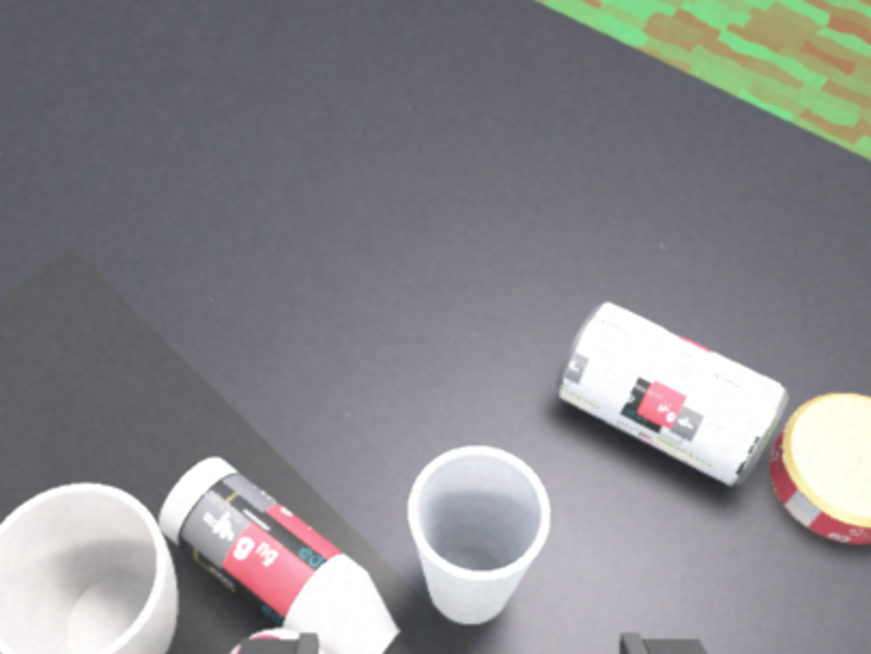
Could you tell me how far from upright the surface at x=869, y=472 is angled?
90 degrees
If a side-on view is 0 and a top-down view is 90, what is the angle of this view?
58 degrees
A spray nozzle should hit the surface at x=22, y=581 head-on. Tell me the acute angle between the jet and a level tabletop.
8 degrees
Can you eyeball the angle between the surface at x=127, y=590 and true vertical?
90 degrees
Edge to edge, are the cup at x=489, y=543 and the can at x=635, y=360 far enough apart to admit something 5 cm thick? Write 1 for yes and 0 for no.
1
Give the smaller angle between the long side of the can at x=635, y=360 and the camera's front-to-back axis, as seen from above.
60 degrees
